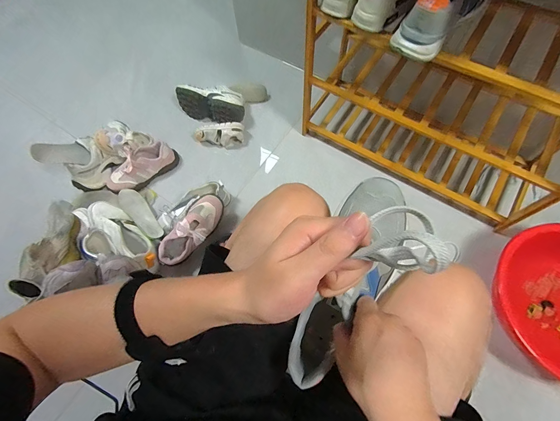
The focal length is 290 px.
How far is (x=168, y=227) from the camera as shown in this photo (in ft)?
2.860

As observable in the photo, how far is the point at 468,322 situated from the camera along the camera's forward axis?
1.186 ft

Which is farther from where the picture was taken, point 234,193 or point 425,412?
point 234,193

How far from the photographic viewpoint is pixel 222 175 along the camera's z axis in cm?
100.7

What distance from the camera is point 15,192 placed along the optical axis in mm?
1314

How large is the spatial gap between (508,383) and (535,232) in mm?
402

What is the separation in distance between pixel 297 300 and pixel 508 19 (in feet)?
2.509

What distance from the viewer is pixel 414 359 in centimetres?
29.4

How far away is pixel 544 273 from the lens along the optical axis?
791 millimetres

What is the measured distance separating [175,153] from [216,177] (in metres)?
0.163

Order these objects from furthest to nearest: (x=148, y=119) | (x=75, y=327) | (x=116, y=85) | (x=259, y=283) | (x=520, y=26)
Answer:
(x=148, y=119) > (x=116, y=85) > (x=520, y=26) > (x=75, y=327) > (x=259, y=283)

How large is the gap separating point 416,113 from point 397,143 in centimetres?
26.9

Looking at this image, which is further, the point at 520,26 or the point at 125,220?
the point at 125,220

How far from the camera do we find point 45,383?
0.937 ft

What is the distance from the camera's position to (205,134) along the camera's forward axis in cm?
100.2

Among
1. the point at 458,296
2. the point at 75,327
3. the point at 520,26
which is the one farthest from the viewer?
the point at 520,26

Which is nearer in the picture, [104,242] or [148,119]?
[104,242]

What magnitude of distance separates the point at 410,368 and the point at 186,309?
0.736ft

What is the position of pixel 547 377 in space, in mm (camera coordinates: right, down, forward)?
(651, 406, 707)

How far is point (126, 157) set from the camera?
91.5 cm

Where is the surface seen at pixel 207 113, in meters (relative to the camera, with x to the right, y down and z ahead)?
(-0.273, -0.363, 1.085)

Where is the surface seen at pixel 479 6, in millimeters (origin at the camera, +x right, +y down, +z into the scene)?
(421, -429, 611)

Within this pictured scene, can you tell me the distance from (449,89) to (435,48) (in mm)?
298
